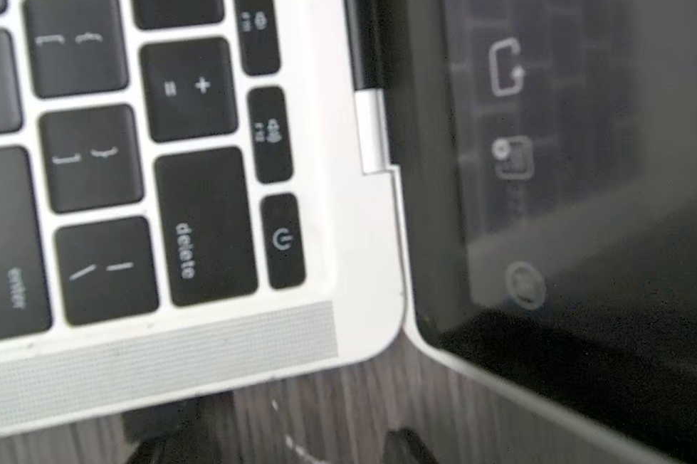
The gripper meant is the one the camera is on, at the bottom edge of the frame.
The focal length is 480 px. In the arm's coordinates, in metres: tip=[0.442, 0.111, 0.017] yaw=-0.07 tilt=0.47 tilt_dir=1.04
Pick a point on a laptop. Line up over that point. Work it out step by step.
Laptop: at (14, 389)
Going straight down, the gripper lands at: (287, 438)
Error right in the picture ≈ -0.050 m
Error up in the picture ≈ 0.016 m
Picture right, in the arm's axes = (cos(yaw), sin(yaw)) = (cos(-0.07), sin(-0.07)) = (0.998, -0.070)
Picture up, in the arm's axes = (-sin(yaw), cos(yaw)) = (0.070, 0.998)
Move = error right × picture right + error up × picture up = -0.050 × (0.998, -0.070) + 0.016 × (0.070, 0.998) = (-0.049, 0.019) m
Target = tip + move = (0.442, 0.111) + (-0.049, 0.019) = (0.393, 0.130) m
Distance to move = √((-0.049)² + 0.019²) = 0.053 m
Lined up before moving (within 0.02 m)? 0.053 ≥ 0.02, so no
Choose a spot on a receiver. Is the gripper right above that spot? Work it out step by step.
Receiver: at (159, 417)
Going straight down, the gripper lands at: (287, 438)
Error right in the picture ≈ -0.025 m
Error up in the picture ≈ 0.009 m
Picture right, in the arm's axes = (cos(yaw), sin(yaw)) = (cos(-0.07), sin(-0.07)) = (0.998, -0.070)
Picture up, in the arm's axes = (-sin(yaw), cos(yaw)) = (0.070, 0.998)
Move = error right × picture right + error up × picture up = -0.025 × (0.998, -0.070) + 0.009 × (0.070, 0.998) = (-0.024, 0.011) m
Target = tip + move = (0.442, 0.111) + (-0.024, 0.011) = (0.418, 0.122) m
Distance to move = √((-0.024)² + 0.011²) = 0.026 m
Lined up (within 0.02 m)? 0.026 ≥ 0.02, so no
